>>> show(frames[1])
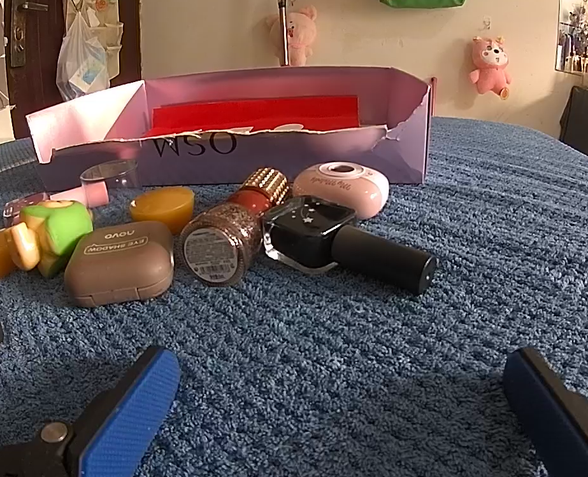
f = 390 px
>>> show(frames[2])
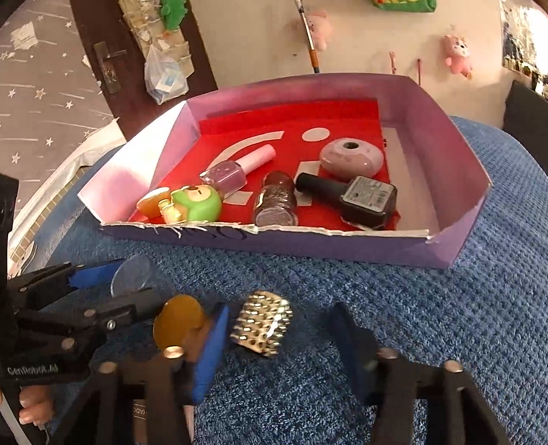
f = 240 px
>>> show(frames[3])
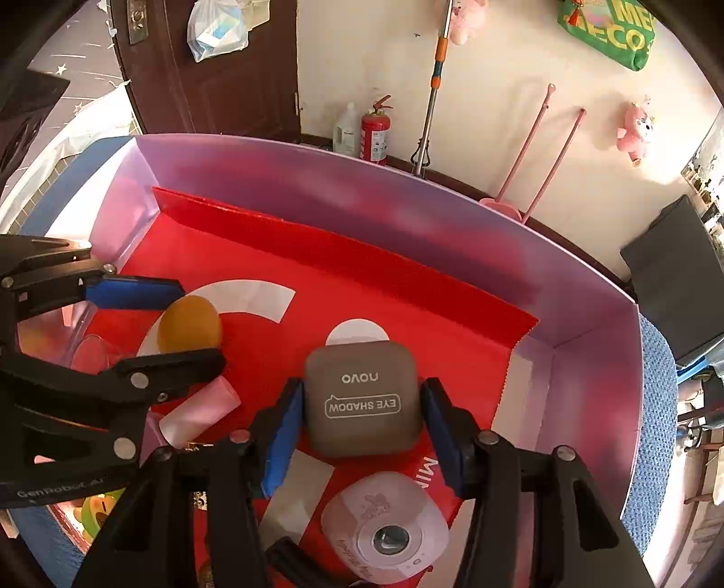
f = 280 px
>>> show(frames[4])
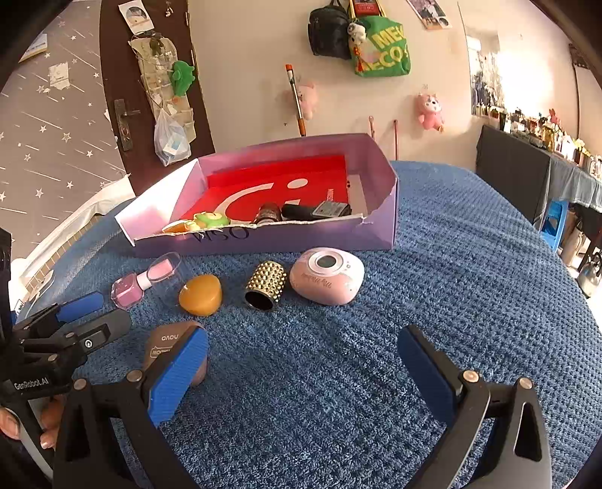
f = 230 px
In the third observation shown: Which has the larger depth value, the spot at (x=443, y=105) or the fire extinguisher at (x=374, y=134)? fire extinguisher at (x=374, y=134)
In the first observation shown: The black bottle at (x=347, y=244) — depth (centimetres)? 15.7
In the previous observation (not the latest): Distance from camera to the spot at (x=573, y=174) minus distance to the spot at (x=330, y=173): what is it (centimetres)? 69.1
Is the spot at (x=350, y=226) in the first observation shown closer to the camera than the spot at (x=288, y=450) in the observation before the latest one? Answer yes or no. no
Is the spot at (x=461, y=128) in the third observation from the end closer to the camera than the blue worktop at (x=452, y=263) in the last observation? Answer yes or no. no
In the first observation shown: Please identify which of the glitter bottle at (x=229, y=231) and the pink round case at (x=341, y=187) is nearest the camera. glitter bottle
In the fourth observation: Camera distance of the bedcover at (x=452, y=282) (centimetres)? 15.4
